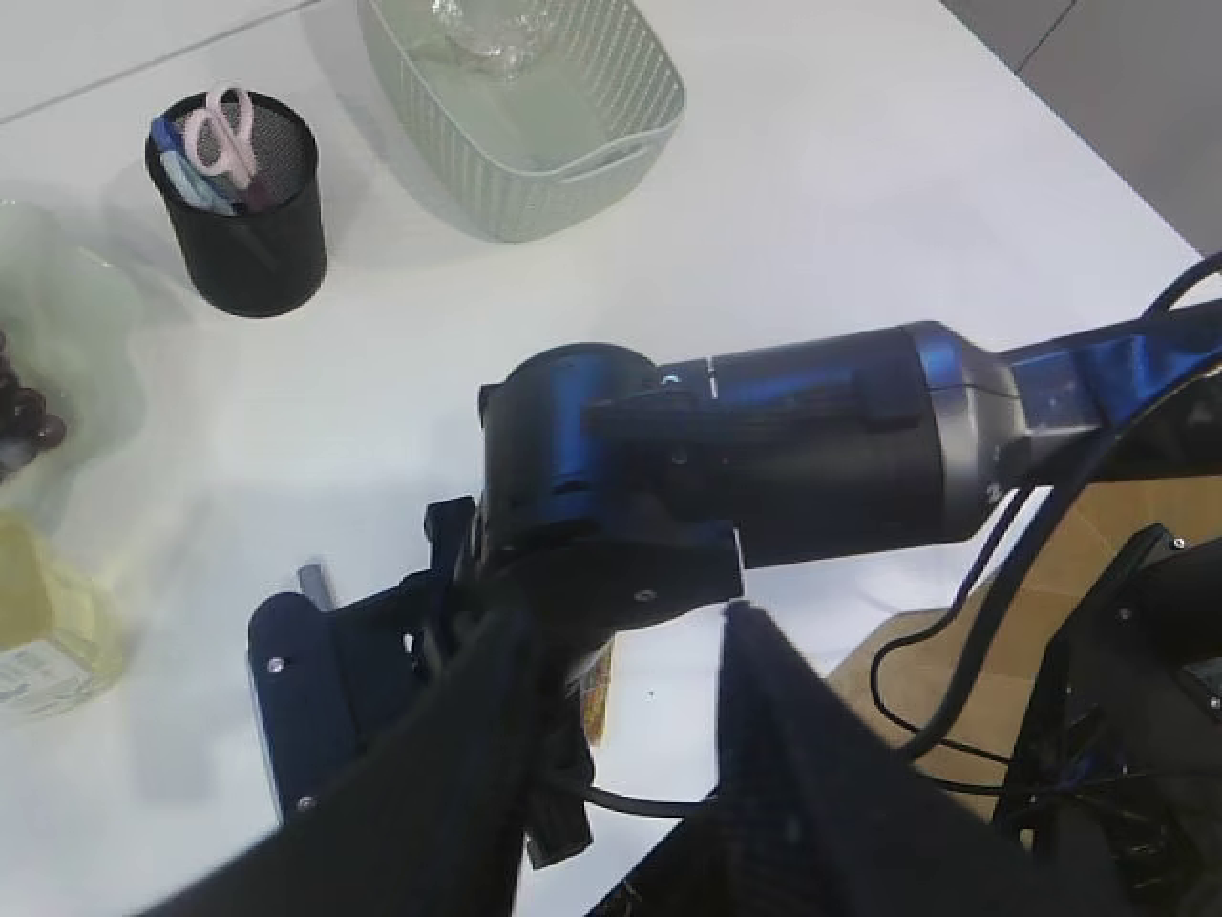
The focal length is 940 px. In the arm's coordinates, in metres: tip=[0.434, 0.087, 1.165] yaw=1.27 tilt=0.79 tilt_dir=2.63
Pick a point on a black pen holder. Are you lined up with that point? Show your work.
Black pen holder: at (241, 220)
Where the gripper would land, going straight down: (447, 788)
Gap right in the image ≈ -0.129 m
Gap up in the image ≈ 0.264 m
Image right, in the arm's axes = (cos(yaw), sin(yaw)) = (cos(1.27), sin(1.27)) = (0.296, 0.955)
Image up, in the arm's axes = (-sin(yaw), cos(yaw)) = (-0.955, 0.296)
Move = gap right × image right + gap up × image up = -0.129 × (0.296, 0.955) + 0.264 × (-0.955, 0.296) = (-0.290, -0.045) m
New position = tip + move = (0.434, 0.087) + (-0.290, -0.045) = (0.144, 0.042) m
Distance to move = √((-0.290)² + (-0.045)²) = 0.293 m
Lined up (within 0.02 m)? 0.293 ≥ 0.02, so no
